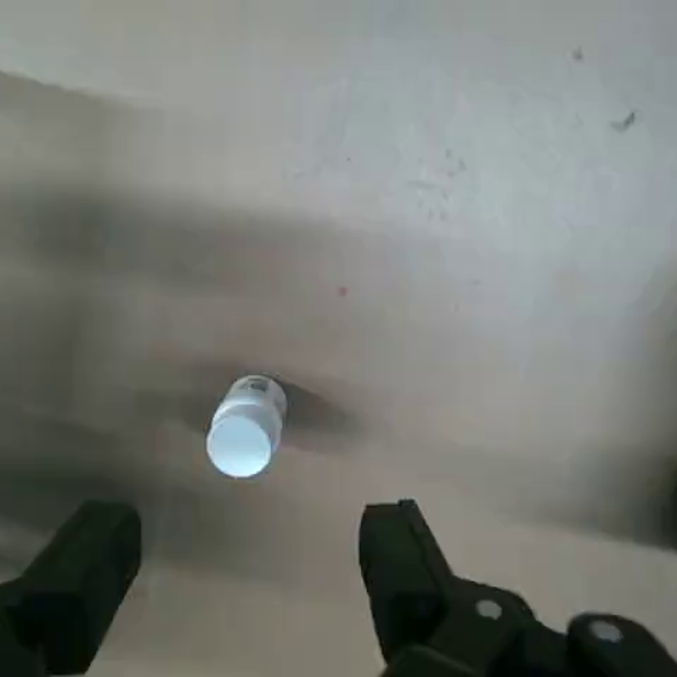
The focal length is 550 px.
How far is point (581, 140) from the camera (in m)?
0.25
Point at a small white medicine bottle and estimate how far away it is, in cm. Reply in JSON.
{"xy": [246, 425], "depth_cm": 24.4}
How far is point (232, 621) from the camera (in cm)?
33.9
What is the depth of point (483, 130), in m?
0.26
